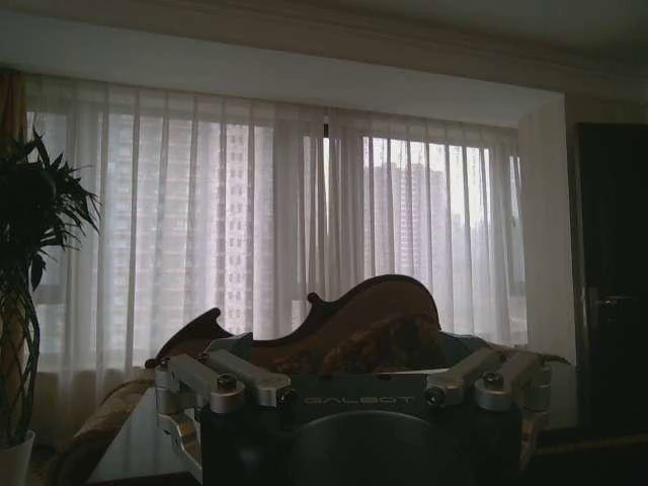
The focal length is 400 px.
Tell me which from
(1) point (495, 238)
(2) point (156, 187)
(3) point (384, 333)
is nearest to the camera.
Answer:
(3) point (384, 333)

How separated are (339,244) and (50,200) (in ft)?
5.975

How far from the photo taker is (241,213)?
279.8cm

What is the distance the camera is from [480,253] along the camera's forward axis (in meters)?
3.319

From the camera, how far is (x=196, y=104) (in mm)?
2756

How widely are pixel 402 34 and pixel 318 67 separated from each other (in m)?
0.493

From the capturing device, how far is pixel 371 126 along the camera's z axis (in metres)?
3.148

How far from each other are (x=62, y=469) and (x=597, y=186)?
2.860 metres

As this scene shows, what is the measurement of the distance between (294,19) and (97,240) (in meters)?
1.795

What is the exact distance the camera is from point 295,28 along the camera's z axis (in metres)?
2.061

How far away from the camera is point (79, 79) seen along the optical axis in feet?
8.362

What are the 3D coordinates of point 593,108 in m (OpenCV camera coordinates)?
(1.721, -0.905, 2.581)

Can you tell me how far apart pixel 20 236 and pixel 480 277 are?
10.047 ft

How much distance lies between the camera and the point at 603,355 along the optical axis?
7.632 feet

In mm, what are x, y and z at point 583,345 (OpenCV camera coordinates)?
(1513, 579, 2359)

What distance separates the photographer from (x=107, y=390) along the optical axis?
2492 millimetres

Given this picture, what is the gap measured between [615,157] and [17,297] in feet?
10.811

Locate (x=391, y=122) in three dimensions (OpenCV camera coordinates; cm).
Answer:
(50.4, -101.0, 319.7)

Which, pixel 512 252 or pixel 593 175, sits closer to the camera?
pixel 593 175

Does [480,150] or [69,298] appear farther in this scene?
[480,150]

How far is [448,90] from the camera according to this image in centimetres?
251.3

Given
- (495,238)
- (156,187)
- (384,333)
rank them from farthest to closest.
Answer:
1. (495,238)
2. (156,187)
3. (384,333)

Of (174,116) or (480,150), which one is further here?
(480,150)
